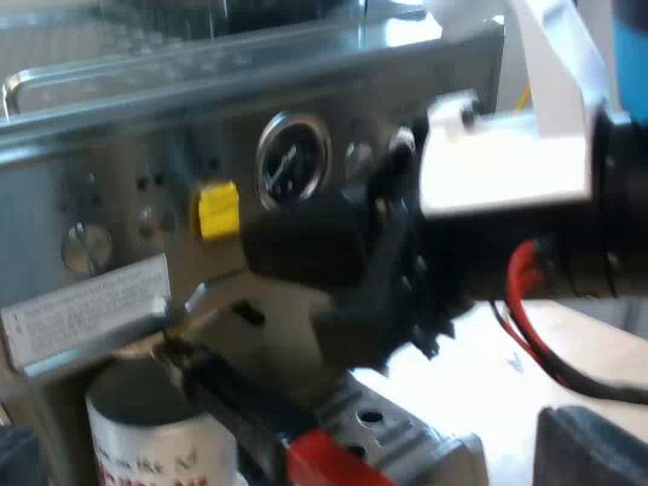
<question>The white mug: which way does the espresso machine at 56,171 have to move to get there, right or left?
a: left
b: right</question>
<answer>b: right</answer>
<question>Along the camera's depth axis, is the white mug farther or closer than the espresso machine at 56,171?
a: closer
b: farther</question>
<answer>b: farther</answer>
<question>With respect to the label plate at 86,312, does the white mug appear down or up in the frame?
a: up
b: down</question>
<answer>b: down</answer>
